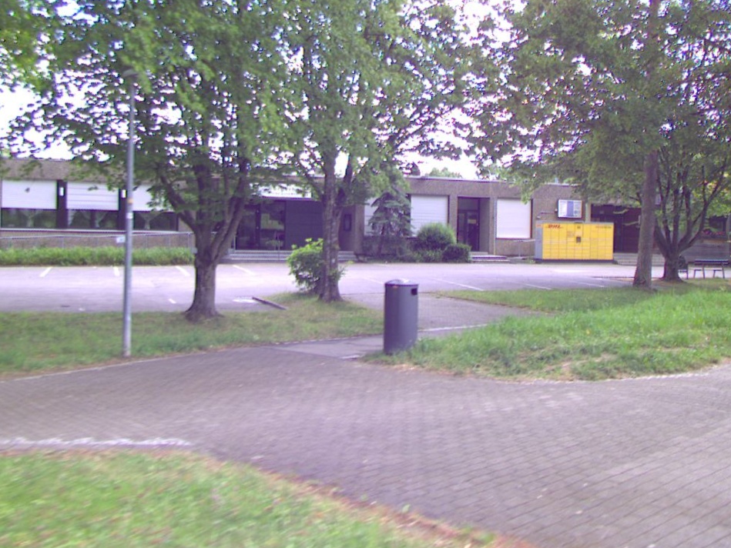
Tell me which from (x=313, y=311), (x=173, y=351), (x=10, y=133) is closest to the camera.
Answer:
(x=173, y=351)

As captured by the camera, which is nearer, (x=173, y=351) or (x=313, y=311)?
(x=173, y=351)

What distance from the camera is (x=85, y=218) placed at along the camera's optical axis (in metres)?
34.0

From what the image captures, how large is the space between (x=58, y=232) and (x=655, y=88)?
981 inches

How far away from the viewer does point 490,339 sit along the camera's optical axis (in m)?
9.86

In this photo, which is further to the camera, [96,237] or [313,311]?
[96,237]

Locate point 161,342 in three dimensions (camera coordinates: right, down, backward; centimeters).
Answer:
(-316, 101, -1195)

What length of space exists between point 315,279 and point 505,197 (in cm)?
2222

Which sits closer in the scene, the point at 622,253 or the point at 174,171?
the point at 174,171

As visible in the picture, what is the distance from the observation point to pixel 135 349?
11.3 metres

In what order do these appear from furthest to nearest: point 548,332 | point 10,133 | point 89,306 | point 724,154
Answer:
point 724,154
point 89,306
point 10,133
point 548,332

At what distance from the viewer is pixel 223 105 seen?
44.0 feet

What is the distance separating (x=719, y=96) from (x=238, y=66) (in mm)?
14101

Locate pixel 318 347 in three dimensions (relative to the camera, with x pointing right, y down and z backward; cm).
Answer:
(-72, 109, -1188)

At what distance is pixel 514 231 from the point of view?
41.6 meters

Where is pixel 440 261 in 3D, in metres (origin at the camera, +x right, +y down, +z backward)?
(3.73, -0.62, -37.49)

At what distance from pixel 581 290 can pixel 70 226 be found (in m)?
22.2

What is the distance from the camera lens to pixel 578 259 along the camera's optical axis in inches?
1574

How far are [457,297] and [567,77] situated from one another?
6699 mm

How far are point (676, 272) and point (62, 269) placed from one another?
23963mm

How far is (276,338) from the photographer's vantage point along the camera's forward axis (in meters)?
13.2

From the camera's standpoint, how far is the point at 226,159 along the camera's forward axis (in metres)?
14.2

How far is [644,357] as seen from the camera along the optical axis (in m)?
8.70
